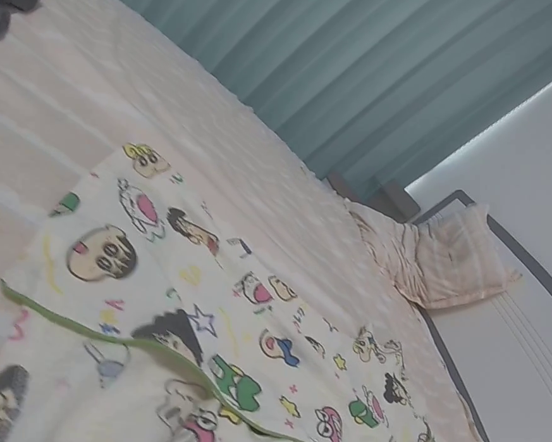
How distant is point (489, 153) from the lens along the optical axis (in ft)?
4.826

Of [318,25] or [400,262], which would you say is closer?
[400,262]

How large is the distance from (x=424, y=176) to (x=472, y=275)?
86.6 centimetres

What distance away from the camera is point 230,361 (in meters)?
0.216

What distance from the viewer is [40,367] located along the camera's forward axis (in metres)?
0.118

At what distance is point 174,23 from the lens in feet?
4.252

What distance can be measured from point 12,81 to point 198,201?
0.223 metres

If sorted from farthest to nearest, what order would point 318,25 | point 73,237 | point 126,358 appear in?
point 318,25 → point 73,237 → point 126,358

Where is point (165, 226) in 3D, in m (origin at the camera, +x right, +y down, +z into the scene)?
(-0.092, 0.002, 0.270)

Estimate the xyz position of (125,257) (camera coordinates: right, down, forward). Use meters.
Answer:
(-0.098, 0.020, 0.202)

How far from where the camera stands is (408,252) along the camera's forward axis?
1174 millimetres

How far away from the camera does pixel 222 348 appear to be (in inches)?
8.72

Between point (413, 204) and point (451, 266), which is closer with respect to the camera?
point (451, 266)

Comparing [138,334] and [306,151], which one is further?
[306,151]

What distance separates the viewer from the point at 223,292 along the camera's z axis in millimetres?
268

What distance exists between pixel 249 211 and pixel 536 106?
1776 mm

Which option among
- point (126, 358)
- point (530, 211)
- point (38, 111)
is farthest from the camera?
point (530, 211)

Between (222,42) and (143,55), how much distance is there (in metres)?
0.806

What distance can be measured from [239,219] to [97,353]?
0.269 metres

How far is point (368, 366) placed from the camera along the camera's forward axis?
15.48 inches

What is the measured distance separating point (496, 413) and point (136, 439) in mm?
997

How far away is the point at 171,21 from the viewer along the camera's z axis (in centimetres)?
129.2

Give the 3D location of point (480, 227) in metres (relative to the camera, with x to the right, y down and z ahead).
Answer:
(0.746, -0.011, 1.101)
